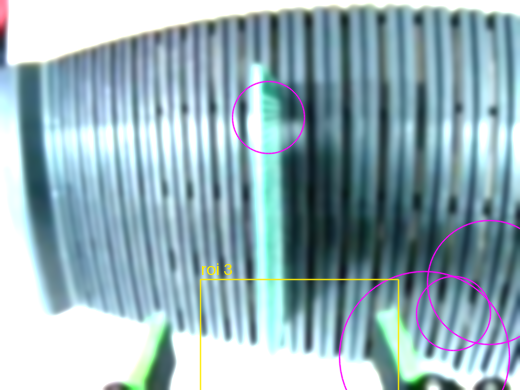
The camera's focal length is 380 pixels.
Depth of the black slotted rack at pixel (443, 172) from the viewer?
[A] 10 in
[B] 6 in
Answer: [B]
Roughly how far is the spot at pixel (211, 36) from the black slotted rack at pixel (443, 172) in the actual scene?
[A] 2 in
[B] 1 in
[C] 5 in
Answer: [C]
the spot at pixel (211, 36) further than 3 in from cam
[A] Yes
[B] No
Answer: [A]
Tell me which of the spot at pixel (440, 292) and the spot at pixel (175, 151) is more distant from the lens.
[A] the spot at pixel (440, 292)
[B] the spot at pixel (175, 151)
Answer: [B]
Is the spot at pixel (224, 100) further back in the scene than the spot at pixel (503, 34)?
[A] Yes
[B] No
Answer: [A]
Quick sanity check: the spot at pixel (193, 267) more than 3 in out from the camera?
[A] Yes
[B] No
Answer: [A]
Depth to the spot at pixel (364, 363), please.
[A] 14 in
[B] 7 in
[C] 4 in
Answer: [B]
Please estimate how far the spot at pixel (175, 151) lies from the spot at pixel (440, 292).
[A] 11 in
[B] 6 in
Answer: [B]
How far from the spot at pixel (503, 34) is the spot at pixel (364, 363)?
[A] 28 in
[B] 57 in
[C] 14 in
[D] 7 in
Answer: [D]
